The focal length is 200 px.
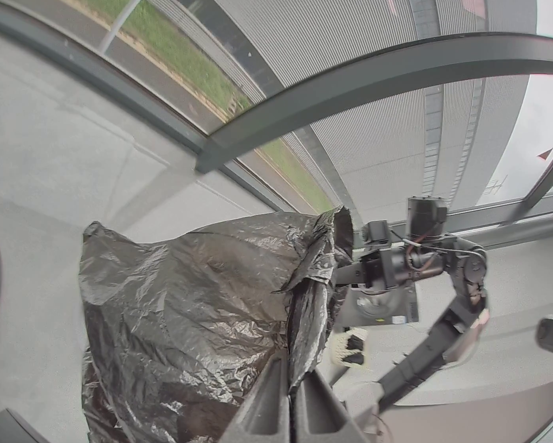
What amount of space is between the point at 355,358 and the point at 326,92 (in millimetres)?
1896

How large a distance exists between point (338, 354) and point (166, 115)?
2.10 metres

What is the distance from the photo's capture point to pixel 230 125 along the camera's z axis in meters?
0.77

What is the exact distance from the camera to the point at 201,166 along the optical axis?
837 mm

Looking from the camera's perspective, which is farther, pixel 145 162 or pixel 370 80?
pixel 145 162

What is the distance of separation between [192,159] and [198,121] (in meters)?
0.16

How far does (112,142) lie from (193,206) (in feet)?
1.24

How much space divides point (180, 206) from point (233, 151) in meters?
0.28

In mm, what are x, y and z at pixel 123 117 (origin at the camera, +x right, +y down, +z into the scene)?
(-545, -383, 603)

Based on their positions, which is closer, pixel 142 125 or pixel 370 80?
pixel 370 80

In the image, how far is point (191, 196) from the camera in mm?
800

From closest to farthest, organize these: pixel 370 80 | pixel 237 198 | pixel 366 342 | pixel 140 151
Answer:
1. pixel 370 80
2. pixel 140 151
3. pixel 237 198
4. pixel 366 342

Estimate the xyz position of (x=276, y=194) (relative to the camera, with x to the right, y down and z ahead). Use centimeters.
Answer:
(0.2, -17.5, 131.5)

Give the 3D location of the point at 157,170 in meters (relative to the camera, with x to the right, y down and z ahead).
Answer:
(-0.433, -0.195, 0.690)

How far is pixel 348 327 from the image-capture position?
1.76 metres

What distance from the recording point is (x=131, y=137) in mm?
620

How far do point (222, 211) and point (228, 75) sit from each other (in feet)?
1.82

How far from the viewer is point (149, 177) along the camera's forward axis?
0.66 m

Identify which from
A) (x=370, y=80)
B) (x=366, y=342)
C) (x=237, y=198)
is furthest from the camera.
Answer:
(x=366, y=342)

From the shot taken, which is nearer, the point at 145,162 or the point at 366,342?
the point at 145,162

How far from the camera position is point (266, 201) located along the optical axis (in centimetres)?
124.7

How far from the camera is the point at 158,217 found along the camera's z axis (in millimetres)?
657

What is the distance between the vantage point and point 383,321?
5.110ft
